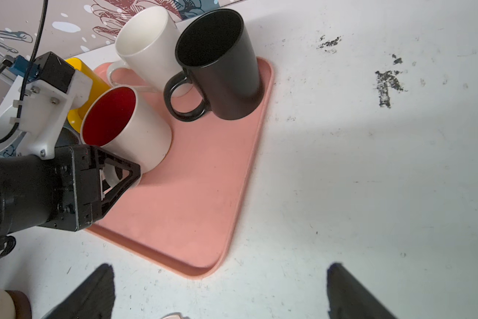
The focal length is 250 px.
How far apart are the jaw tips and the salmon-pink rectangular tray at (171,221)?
Something like 210 millimetres.
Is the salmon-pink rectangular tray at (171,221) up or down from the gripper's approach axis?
Move down.
